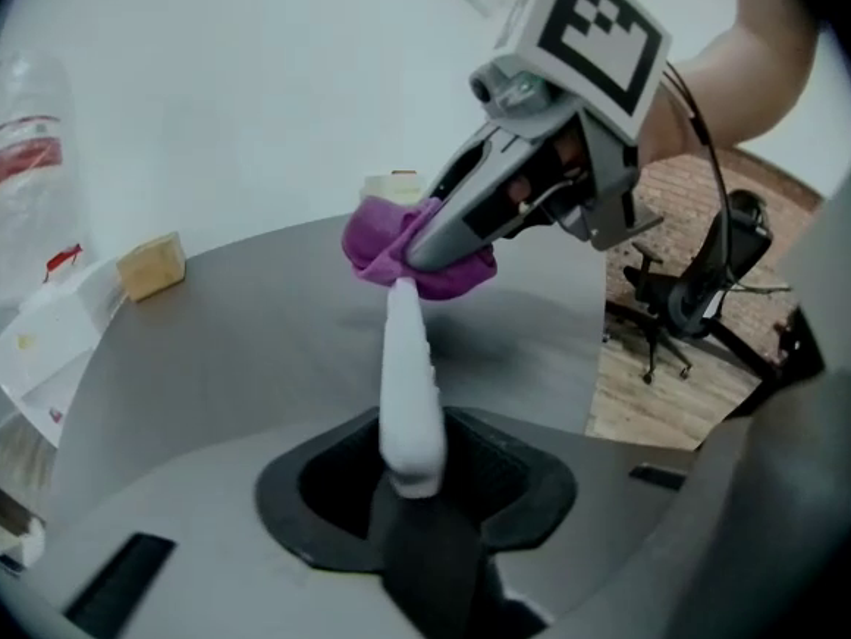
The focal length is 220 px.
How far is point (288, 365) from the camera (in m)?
0.148
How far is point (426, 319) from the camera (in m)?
0.194
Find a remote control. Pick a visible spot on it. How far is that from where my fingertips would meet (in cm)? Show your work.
Where the fingertips would meet: at (422, 403), depth ≈ 11.0 cm
Remote control: at (410, 385), depth ≈ 9.1 cm
Ahead = object depth − fingertip depth = 9.1 − 11.0 = -1.9 cm
Right of the fingertips ≈ -0.7 cm
Down from the fingertips ≈ -1.7 cm
Straight-line distance = √(ahead² + right² + down²) = √((-1.9)² + (-0.7)² + (-1.7)²) = 2.6 cm
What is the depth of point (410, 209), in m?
0.143
